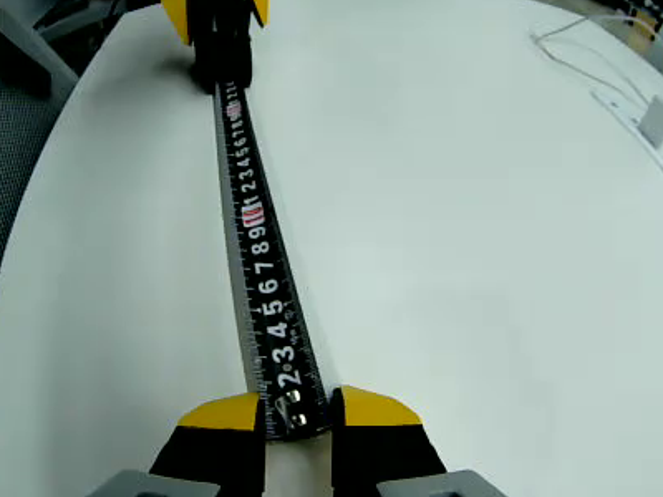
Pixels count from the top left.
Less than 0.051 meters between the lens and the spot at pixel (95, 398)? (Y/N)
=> N.
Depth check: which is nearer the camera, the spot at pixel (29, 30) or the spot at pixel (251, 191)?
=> The spot at pixel (251, 191).
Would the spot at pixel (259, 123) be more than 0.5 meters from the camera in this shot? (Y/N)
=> N.
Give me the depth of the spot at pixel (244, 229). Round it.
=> 0.17 meters.
